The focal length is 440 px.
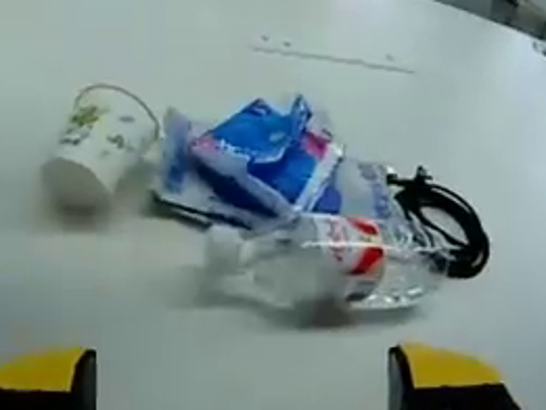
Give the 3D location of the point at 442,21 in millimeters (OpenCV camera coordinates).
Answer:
(469, -483, 1063)

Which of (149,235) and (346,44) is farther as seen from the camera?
(346,44)

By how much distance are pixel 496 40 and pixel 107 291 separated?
1.301m

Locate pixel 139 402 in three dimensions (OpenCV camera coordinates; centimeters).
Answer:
(-7.1, 11.1, 21.9)

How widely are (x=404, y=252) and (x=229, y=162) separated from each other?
0.145m

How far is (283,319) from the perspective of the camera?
289 mm

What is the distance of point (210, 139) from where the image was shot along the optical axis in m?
0.359

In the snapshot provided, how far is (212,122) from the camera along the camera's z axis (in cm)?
39.2

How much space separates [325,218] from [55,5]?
510mm

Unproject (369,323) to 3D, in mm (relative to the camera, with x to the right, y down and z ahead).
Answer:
(69, 85, 305)

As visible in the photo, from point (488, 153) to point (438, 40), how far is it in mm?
455

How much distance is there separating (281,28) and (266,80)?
0.651 ft

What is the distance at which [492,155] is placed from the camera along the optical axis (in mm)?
561

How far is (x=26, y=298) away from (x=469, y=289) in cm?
34.6

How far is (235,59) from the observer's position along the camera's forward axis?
54.2 cm

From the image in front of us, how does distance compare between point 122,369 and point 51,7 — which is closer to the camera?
point 122,369

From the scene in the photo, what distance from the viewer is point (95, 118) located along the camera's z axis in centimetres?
28.4

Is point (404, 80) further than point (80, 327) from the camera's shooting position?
Yes

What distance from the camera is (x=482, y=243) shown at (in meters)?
0.394

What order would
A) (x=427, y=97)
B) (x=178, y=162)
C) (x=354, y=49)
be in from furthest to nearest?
(x=354, y=49), (x=427, y=97), (x=178, y=162)

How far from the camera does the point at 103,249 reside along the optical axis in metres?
0.283

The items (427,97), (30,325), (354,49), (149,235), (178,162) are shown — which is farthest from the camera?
(354,49)

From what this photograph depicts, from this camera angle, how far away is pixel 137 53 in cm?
48.5
